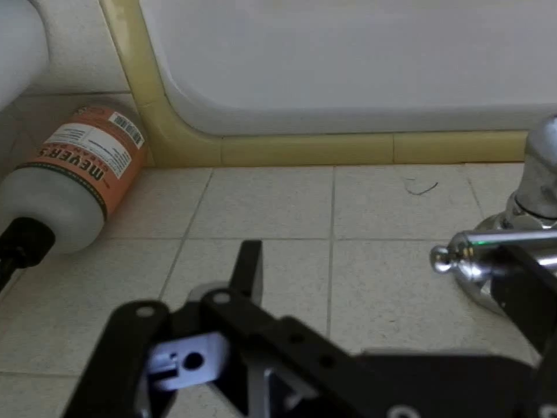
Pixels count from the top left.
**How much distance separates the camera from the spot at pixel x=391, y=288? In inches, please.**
~10.4 inches

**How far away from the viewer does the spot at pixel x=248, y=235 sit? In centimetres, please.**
~31.4 centimetres

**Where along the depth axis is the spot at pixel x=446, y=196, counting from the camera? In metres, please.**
~0.325 metres

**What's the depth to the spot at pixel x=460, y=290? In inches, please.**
~10.1 inches

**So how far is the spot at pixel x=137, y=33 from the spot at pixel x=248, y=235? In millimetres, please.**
~175 millimetres

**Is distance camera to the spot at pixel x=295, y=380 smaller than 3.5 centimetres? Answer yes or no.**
no

